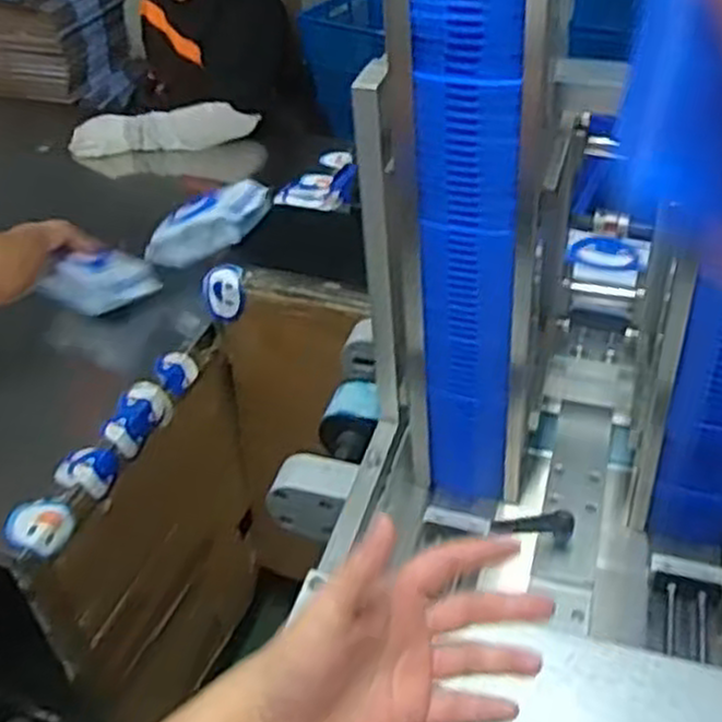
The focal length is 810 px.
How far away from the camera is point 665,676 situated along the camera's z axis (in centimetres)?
59.0

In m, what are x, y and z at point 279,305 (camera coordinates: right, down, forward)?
(-0.116, -0.085, 1.186)

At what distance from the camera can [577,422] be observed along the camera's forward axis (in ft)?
2.492

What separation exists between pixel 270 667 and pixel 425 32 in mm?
365

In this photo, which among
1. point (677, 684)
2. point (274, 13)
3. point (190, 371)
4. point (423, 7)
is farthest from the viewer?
point (274, 13)

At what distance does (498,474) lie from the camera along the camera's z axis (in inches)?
29.05

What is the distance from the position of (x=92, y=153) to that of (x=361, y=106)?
1.248 m

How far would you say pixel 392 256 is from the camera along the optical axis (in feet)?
2.139

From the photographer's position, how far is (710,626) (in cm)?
66.4

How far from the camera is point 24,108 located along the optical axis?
6.725 ft

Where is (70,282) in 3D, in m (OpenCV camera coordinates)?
(-0.445, -0.126, 1.279)

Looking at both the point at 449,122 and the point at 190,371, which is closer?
the point at 449,122

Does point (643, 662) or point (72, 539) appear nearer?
point (643, 662)

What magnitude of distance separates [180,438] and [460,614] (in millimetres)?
851

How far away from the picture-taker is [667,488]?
0.689 m

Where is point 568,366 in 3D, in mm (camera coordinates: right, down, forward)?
(206, 3, 800)

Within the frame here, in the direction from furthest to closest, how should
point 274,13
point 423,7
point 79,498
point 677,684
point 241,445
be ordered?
1. point 274,13
2. point 241,445
3. point 79,498
4. point 677,684
5. point 423,7

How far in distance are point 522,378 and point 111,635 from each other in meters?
0.799

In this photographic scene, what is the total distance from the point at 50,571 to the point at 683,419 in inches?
30.81

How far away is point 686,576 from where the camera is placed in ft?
2.231

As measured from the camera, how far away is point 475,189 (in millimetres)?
547

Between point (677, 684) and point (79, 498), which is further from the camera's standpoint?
point (79, 498)

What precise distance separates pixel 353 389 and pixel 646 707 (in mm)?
426
